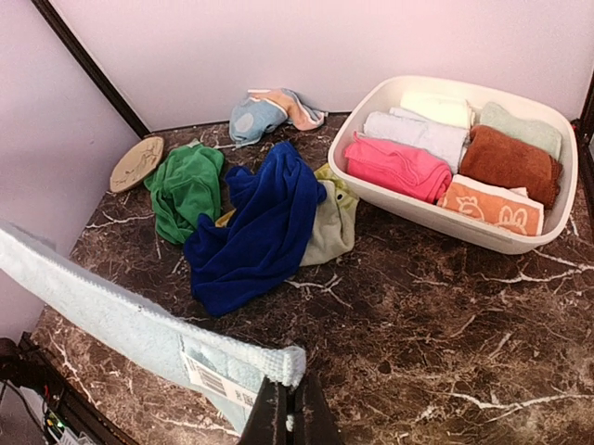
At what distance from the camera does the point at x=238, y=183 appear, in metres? around 0.524 m
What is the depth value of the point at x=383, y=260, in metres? around 0.428 m
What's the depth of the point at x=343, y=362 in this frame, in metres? around 0.368 m
